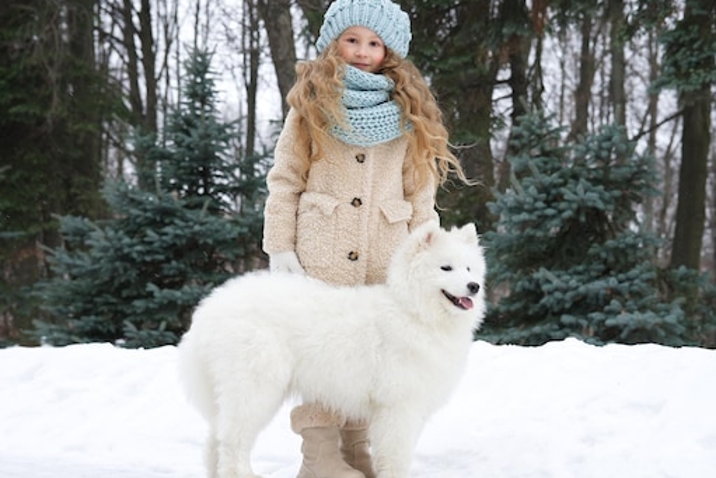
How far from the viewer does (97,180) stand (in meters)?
15.7

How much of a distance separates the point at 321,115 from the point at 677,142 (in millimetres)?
27427

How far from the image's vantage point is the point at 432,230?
12.8 ft

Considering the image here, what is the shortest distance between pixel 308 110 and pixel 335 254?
77 centimetres

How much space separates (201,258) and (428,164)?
6.03 metres

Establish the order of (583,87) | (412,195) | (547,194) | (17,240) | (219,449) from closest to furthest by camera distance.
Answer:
1. (219,449)
2. (412,195)
3. (547,194)
4. (17,240)
5. (583,87)

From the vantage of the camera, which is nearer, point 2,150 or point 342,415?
point 342,415

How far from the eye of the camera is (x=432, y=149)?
14.6 feet

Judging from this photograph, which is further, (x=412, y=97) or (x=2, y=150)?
(x=2, y=150)

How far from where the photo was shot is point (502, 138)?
56.9 feet

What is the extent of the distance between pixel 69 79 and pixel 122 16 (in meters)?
5.92

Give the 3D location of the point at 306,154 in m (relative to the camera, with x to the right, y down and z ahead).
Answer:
(-0.28, -0.45, 4.38)

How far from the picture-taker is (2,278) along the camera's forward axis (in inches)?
546

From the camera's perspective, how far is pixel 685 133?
11924 mm

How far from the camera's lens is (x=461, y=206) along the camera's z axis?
11.9 metres

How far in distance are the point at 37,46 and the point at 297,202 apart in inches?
458

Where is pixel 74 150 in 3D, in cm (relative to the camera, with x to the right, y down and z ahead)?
(-534, -167, 1536)

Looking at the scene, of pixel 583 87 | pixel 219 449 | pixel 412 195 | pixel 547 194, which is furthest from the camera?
pixel 583 87

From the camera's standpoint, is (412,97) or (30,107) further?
(30,107)

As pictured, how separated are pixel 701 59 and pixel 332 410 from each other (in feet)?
30.2

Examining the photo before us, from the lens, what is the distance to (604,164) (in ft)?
29.2

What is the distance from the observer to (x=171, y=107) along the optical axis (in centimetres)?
1045

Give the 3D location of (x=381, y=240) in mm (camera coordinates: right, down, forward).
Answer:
(128, 7, 4359)
